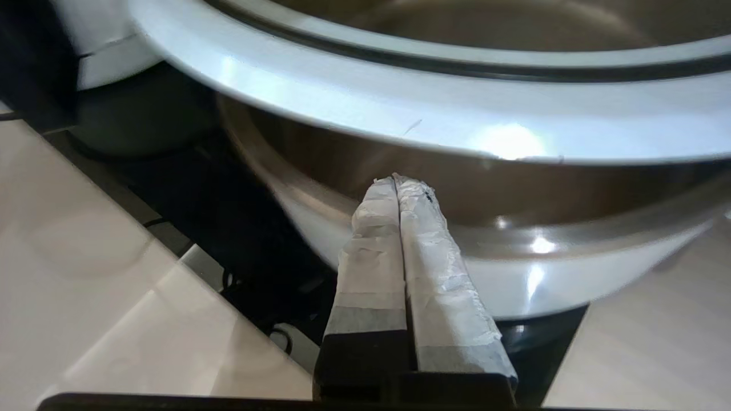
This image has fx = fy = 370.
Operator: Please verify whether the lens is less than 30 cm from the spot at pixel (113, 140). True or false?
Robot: false
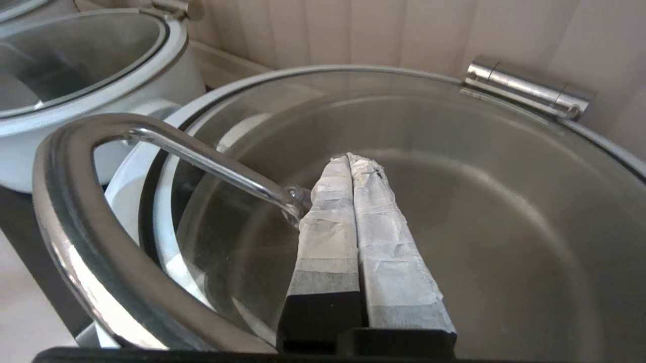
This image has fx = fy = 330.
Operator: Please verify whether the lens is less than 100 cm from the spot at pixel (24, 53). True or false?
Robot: true
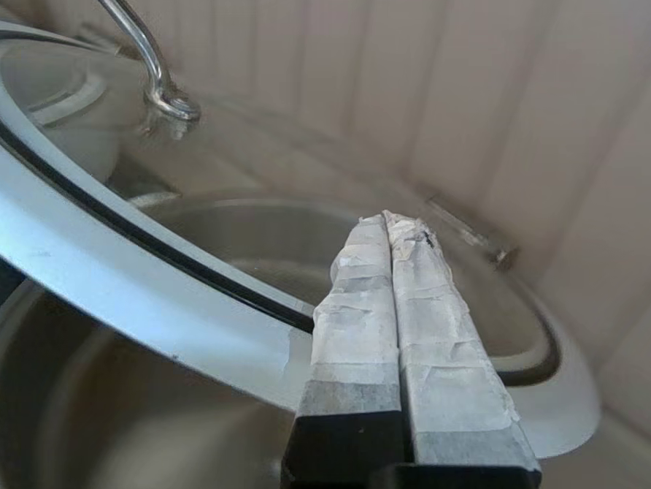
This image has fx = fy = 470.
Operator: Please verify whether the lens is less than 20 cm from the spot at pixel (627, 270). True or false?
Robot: false
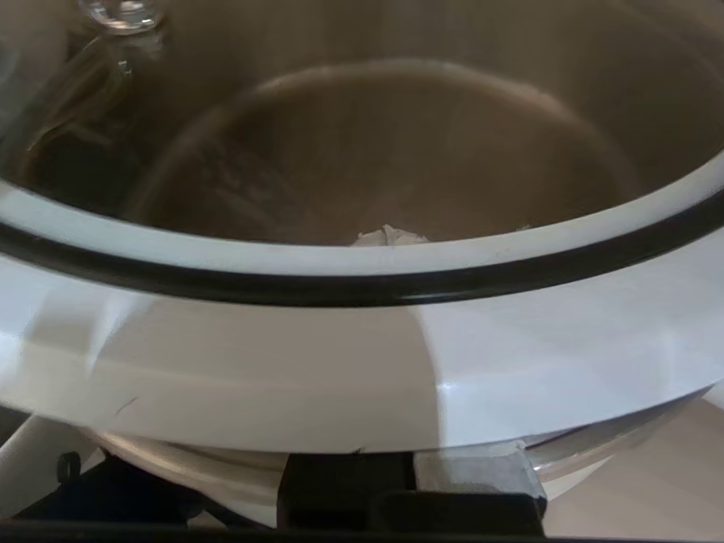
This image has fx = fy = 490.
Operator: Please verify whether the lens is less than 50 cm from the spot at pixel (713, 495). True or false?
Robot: true
